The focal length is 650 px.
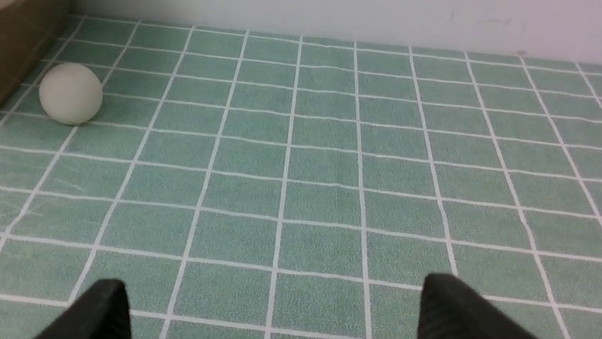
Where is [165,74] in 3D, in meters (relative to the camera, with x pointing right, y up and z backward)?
(-0.108, 0.075, -0.513)

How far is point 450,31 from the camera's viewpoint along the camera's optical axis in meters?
0.597

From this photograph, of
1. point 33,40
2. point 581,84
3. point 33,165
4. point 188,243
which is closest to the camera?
point 188,243

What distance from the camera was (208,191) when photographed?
1.311 ft

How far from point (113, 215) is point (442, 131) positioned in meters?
0.246

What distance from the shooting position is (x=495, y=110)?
0.519 meters

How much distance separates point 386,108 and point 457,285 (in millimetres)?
402

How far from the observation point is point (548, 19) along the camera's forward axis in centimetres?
58.9

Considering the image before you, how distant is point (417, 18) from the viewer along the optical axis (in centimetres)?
59.0

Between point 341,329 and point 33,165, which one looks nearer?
point 341,329

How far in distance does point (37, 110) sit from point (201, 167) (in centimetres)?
13.3

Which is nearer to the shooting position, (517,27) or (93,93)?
(93,93)

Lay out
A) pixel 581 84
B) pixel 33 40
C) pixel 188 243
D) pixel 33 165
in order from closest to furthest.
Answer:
pixel 188 243 < pixel 33 165 < pixel 33 40 < pixel 581 84

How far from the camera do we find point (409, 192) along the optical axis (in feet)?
1.381

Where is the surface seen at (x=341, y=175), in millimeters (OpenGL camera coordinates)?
(26, -4, -429)

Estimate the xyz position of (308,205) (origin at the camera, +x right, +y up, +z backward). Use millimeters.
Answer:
(5, -22, -400)

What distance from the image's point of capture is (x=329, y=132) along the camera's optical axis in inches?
18.48

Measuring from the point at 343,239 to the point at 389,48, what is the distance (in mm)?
267

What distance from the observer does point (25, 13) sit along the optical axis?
422 millimetres

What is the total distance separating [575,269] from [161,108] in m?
0.288

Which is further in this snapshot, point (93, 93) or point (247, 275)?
point (93, 93)

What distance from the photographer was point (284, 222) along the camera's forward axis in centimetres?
38.3

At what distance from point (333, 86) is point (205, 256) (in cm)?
22.0
